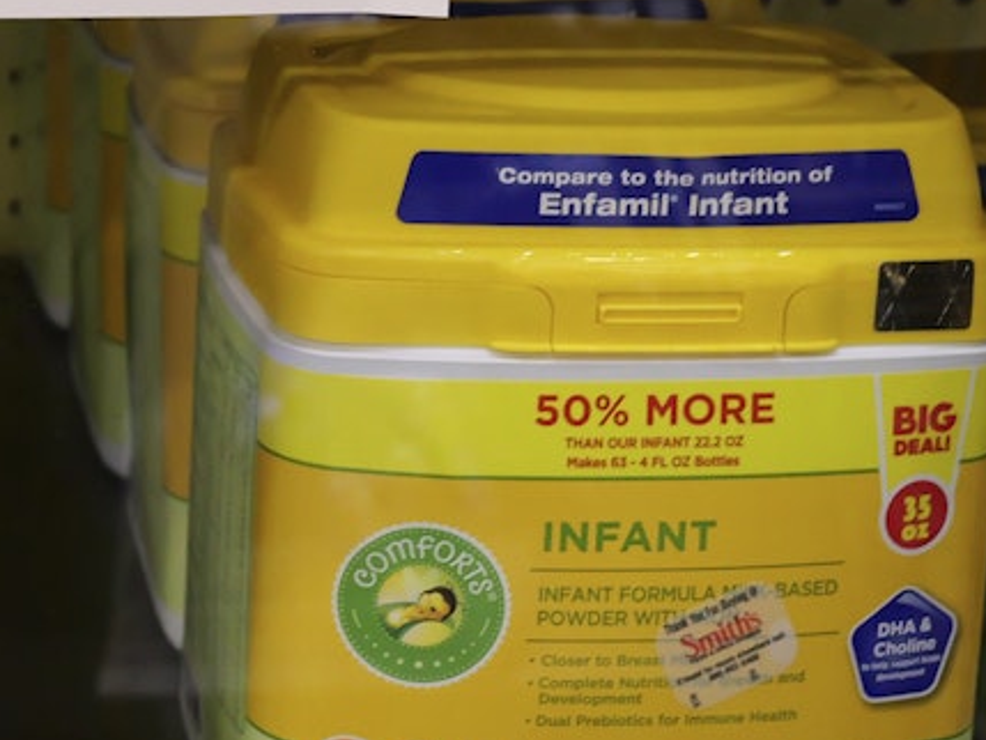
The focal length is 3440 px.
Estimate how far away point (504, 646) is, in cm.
73.9
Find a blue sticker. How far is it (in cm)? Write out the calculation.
Position in the image: (656, 191)
Opposite edges: (403, 191), (913, 187)
Size in pixels = √((913 − 403)² + (191 − 187)²) = 510 px
Physical size ≈ 10.9 cm
Depth = focal length × physical size / size in pixels = 3440 × 10.9 / 510 = 73.5 cm
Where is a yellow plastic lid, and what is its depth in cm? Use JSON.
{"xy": [603, 189], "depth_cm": 73.2}
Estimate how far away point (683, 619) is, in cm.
74.2
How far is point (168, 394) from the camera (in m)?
0.859
